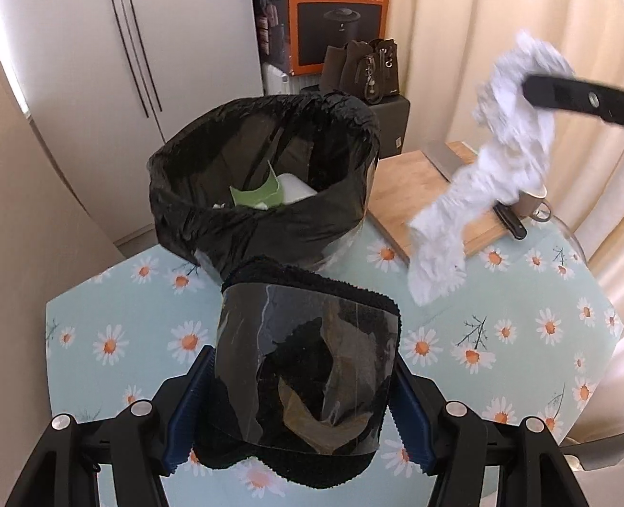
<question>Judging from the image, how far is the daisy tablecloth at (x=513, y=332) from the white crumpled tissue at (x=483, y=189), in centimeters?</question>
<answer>32.8 cm</answer>
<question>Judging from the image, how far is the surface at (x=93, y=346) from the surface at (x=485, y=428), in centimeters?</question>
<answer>47.2 cm</answer>
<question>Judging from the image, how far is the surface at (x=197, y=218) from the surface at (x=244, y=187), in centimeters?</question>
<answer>22.6 cm</answer>
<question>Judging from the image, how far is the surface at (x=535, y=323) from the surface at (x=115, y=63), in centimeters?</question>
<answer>144.6 cm</answer>
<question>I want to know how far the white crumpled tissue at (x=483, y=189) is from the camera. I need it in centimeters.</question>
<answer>14.4 cm</answer>
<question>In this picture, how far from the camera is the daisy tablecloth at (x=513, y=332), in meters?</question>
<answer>0.353 m</answer>
